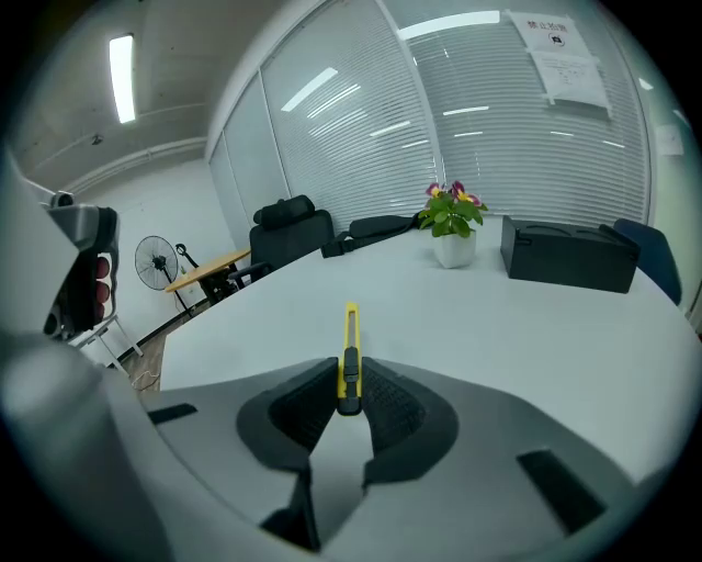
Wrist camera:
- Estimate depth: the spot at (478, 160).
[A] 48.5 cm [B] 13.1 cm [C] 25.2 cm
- A
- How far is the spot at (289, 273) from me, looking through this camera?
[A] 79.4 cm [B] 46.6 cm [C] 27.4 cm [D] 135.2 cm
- B
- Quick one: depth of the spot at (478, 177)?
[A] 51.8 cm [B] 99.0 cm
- A
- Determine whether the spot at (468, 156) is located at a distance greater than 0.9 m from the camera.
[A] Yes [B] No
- B
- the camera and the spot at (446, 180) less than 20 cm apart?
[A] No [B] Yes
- A
